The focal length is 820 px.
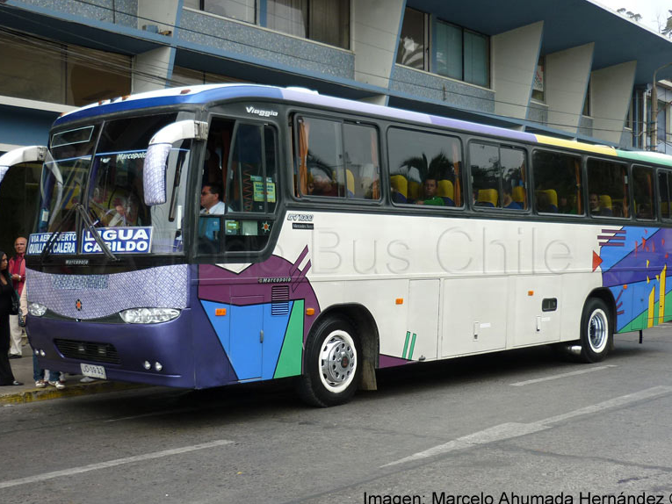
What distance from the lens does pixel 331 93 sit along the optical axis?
20.1 meters

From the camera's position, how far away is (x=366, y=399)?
31.5 feet

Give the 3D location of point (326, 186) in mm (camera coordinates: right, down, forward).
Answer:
(-105, -710, 8848)

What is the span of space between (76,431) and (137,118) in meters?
3.07

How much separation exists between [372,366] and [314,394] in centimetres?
91

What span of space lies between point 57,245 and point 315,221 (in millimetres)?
2640

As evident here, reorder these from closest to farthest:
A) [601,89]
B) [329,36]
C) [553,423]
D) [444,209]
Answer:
[553,423] → [444,209] → [329,36] → [601,89]

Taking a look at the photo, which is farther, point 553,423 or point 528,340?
point 528,340

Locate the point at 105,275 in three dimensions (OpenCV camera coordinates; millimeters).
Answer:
(-2174, 220, 7705)

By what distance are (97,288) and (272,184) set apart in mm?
1978

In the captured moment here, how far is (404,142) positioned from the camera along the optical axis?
9.91 metres

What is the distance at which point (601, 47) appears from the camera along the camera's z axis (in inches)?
1216

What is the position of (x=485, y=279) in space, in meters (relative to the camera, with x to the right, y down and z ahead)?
(2.01, 0.37, 10.98)

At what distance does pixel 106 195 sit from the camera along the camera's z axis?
786 cm

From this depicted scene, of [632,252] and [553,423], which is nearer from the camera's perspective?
[553,423]

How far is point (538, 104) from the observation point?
29.8m

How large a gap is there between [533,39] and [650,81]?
39.0 ft

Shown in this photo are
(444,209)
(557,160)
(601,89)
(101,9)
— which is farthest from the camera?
(601,89)

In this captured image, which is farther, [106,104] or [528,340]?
[528,340]

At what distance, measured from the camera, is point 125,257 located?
7.56 m

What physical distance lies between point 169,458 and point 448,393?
4366 millimetres

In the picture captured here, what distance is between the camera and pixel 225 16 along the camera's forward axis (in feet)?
58.9

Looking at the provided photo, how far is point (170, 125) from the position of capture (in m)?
7.20
